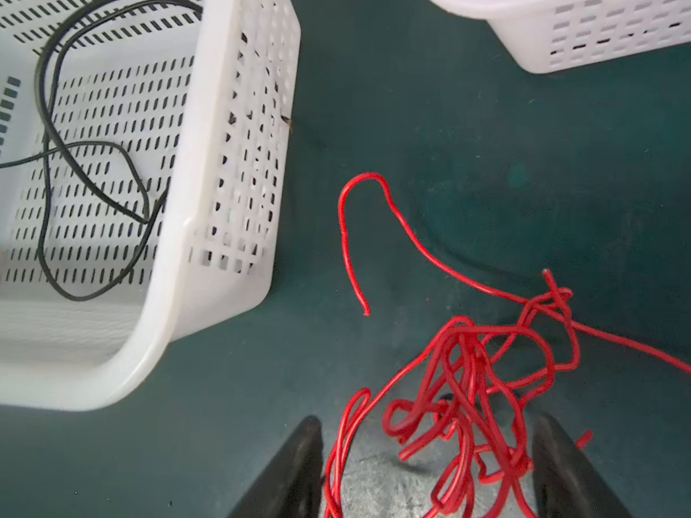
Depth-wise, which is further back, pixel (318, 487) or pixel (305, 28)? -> pixel (305, 28)
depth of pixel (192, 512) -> around 26.5 centimetres
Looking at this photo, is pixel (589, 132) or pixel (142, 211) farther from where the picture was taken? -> pixel (142, 211)
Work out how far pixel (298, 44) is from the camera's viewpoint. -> around 27.7 centimetres
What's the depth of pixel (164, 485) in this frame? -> around 27.7 centimetres
